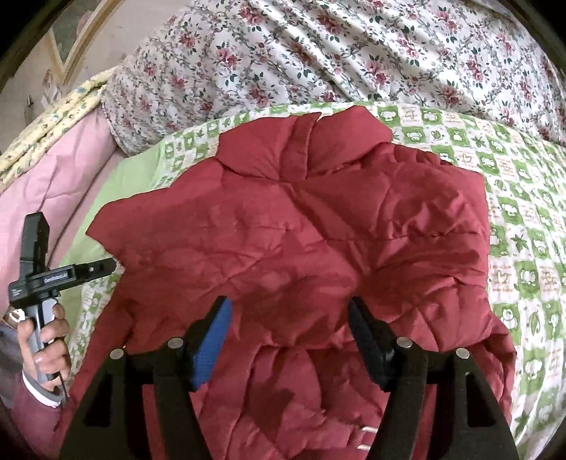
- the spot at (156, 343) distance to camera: 0.181 m.
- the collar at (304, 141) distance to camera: 0.265 m.
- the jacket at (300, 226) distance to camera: 0.196 m.
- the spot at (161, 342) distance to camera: 0.179 m.
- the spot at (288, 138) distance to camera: 0.287 m.
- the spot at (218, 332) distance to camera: 0.093 m.
